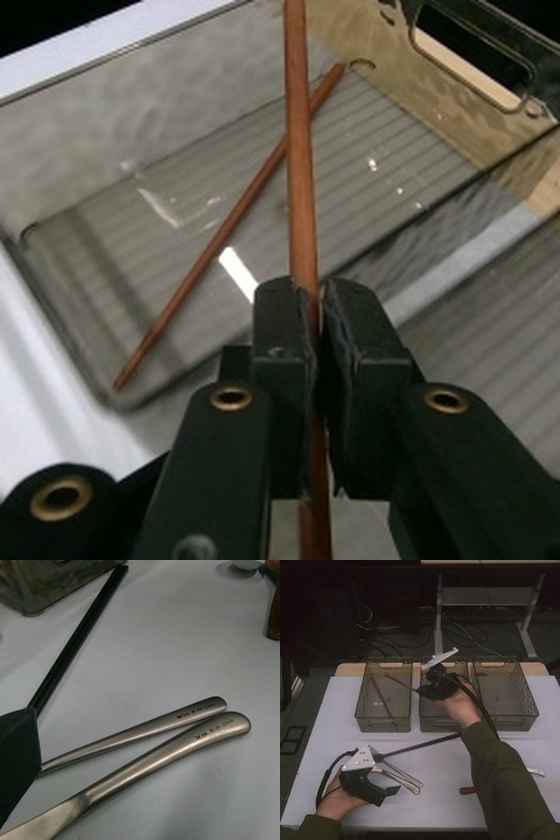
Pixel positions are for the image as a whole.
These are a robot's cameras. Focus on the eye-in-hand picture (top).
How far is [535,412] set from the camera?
231 mm

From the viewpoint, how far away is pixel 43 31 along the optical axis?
37.1cm

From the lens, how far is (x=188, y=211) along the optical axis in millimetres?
282

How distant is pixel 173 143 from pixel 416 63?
159 mm

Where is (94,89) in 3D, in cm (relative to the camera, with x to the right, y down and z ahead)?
(-9.0, -9.3, 24.2)

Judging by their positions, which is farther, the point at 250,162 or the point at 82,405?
the point at 250,162

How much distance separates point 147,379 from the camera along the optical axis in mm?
233

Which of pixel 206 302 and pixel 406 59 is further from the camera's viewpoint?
pixel 406 59

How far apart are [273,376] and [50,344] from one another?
201 mm

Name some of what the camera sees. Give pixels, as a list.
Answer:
- brown chopstick (297, 164)

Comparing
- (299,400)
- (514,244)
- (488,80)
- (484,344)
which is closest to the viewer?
(299,400)

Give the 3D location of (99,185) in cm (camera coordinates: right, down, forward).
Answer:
(-10.3, -5.4, 28.5)

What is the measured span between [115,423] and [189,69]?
7.29 inches

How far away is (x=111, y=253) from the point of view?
0.878 ft

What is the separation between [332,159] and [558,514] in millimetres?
272

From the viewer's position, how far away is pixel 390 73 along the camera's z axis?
33.7cm

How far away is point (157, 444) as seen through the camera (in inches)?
8.44

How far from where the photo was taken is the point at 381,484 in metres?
0.075
